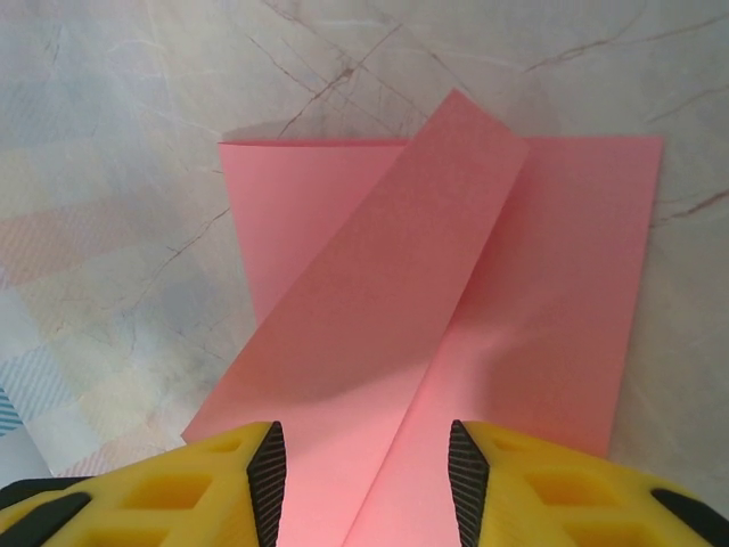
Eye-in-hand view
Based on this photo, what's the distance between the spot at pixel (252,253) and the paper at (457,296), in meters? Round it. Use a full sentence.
The estimated distance from the paper at (457,296) to the spot at pixel (252,253) is 0.06 m.
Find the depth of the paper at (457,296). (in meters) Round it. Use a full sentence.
From the viewpoint of this photo, the paper at (457,296) is 0.09 m away.
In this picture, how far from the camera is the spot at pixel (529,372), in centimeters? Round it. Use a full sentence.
The z-distance from the camera to the spot at pixel (529,372) is 9 cm.
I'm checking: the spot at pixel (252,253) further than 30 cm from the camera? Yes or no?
no
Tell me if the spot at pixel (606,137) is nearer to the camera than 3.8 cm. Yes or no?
no
